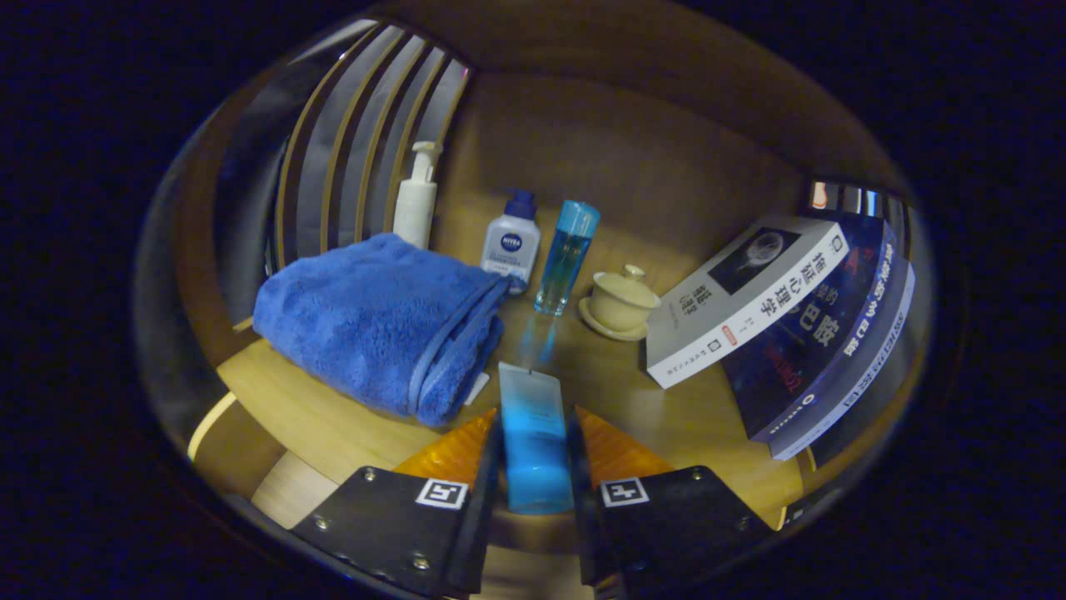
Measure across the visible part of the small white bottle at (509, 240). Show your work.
True size ≈ 5.8 cm
Opposite edges: (486, 235), (538, 247)
Apparent size = √((538 - 486)² + (247 - 235)²) = 53 px
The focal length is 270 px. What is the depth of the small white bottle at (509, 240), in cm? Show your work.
Depth = focal length × true size / apparent size = 270 × 5.8 / 53 = 29.5 cm
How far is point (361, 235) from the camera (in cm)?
22.6
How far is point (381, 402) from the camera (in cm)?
11.9
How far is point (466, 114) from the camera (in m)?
0.272
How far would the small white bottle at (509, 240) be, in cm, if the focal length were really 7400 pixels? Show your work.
Depth = focal length × true size / apparent size = 7400 × 5.8 / 53 = 809.8 cm
